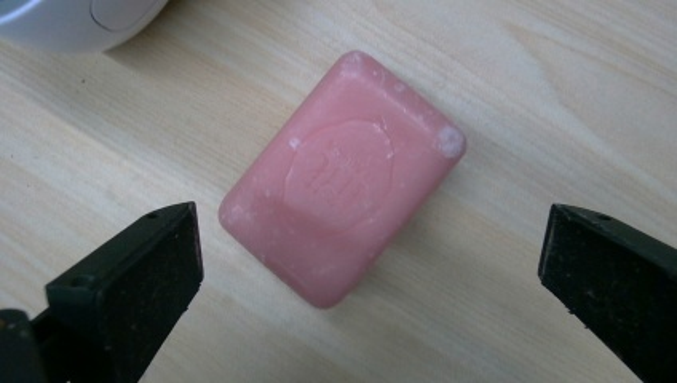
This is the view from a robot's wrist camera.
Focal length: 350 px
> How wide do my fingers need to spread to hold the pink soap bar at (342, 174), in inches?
~2.0 inches
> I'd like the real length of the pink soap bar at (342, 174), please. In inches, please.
~2.9 inches
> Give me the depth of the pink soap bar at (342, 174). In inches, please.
~4.3 inches
